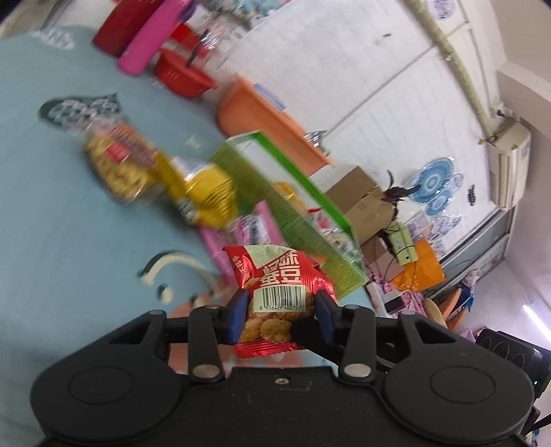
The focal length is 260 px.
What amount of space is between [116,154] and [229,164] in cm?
14.8

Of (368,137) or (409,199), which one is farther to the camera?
(409,199)

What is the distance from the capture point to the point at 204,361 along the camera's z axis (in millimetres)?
64

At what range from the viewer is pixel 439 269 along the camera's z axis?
1250 millimetres

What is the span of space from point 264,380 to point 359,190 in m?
0.941

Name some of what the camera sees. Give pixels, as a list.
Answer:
- worktop (61, 240)

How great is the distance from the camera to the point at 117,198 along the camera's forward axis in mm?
192

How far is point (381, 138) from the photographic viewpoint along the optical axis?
90.0 centimetres

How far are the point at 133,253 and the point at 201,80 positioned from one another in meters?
0.450

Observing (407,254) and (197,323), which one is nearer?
(197,323)

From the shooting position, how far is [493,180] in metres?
1.257

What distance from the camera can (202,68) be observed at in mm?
537

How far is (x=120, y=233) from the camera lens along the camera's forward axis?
0.175 metres

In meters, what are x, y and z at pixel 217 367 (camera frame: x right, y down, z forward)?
(-0.018, 0.036, 0.062)

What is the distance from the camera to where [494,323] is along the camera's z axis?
2391 millimetres

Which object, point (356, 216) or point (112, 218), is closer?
point (112, 218)

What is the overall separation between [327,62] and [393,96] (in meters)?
0.293

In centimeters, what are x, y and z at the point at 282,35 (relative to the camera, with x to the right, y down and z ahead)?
(-0.1, -55.0, 55.1)
